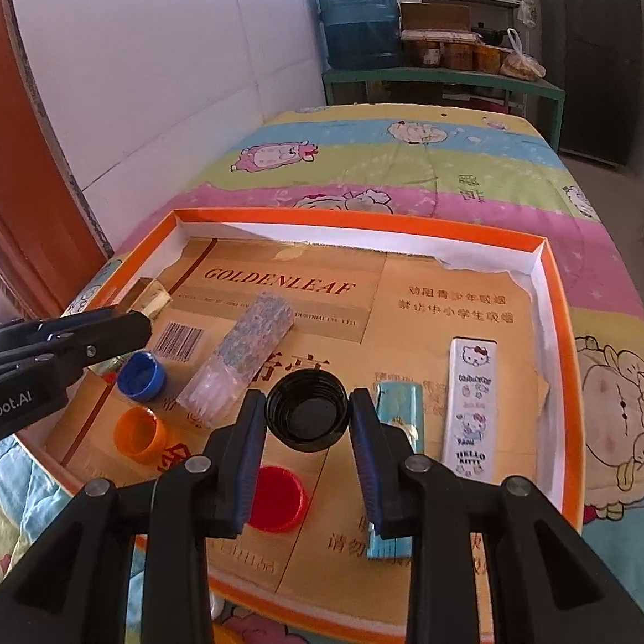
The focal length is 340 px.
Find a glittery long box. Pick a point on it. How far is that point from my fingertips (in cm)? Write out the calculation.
Where the fingertips would meet: at (312, 404), depth ~ 12.9 cm
Glittery long box: at (251, 346), depth ~ 17.4 cm
Forward = object depth - fingertip depth = 17.4 - 12.9 = 4.5 cm
Right of the fingertips ~ -3.1 cm
Down from the fingertips ~ -1.8 cm
Straight-line distance = sqrt(forward**2 + right**2 + down**2) = sqrt(4.5**2 + (-3.1)**2 + (-1.8)**2) = 5.8 cm
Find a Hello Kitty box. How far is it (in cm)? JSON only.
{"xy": [476, 403], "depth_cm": 14.1}
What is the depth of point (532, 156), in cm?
34.6
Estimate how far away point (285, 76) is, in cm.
67.3
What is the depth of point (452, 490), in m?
0.066
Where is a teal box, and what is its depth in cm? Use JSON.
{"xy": [399, 405], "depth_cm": 14.7}
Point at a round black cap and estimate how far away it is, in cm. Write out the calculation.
Location: (306, 421)
Edges: (307, 368), (307, 452)
Size in pixels = 452 - 368 = 84 px
Physical size ~ 3.0 cm
Distance = focal length * physical size / size in pixels = 340 * 3.0 / 84 = 12.1 cm
